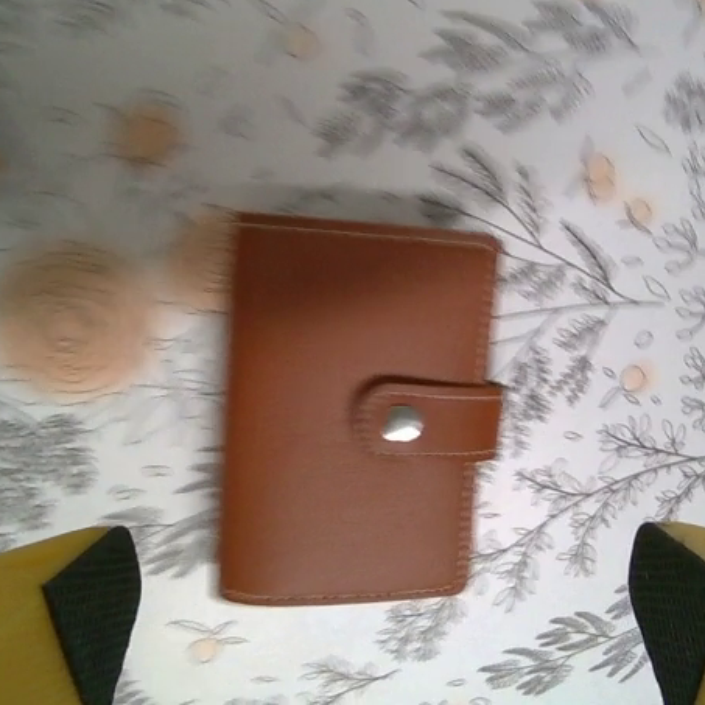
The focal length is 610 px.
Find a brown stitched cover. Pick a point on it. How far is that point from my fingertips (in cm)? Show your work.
Where the fingertips would meet: at (382, 554), depth ≈ 9.4 cm
Brown stitched cover: at (343, 307), depth ≈ 15.8 cm
Forward = object depth − fingertip depth = 15.8 − 9.4 = 6.4 cm
Right of the fingertips ≈ -0.9 cm
Down from the fingertips ≈ -4.1 cm
Straight-line distance = √(forward² + right² + down²) = √(6.4² + (-0.9)² + (-4.1)²) = 7.7 cm
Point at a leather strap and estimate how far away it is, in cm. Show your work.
Pixel: (461, 413)
Edges: (427, 456), (428, 381)
Apparent span = √((428 − 427)² + (456 − 381)²) = 75 px
True span ≈ 2.1 cm
Distance from the camera = focal length × true span / apparent span = 610 × 2.1 / 75 = 17.1 cm
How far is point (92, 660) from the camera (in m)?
0.080
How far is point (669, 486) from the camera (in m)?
0.210
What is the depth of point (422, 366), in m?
0.164
